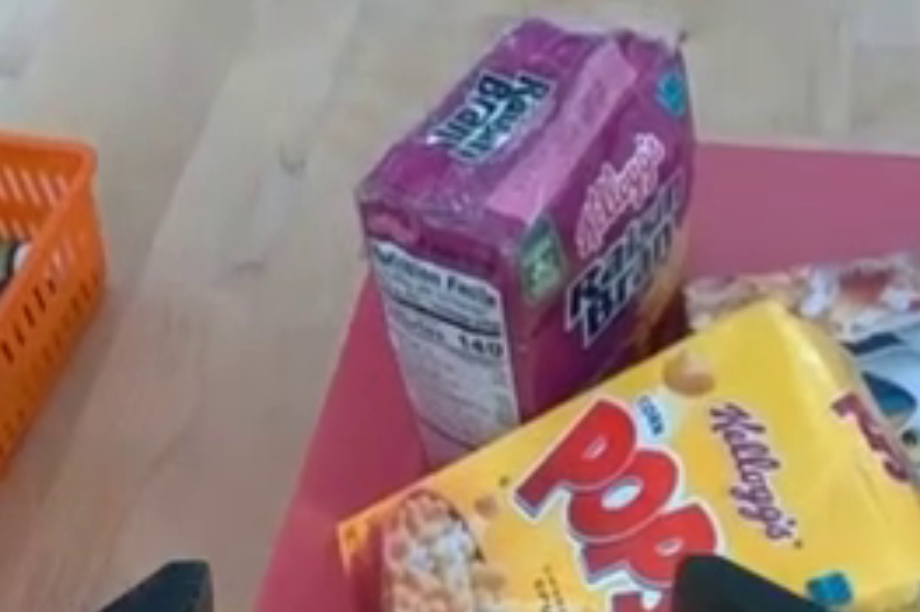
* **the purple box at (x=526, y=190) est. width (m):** 0.077
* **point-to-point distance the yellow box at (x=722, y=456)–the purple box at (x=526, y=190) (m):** 0.069
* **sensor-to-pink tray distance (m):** 0.309
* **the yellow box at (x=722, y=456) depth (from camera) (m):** 0.235
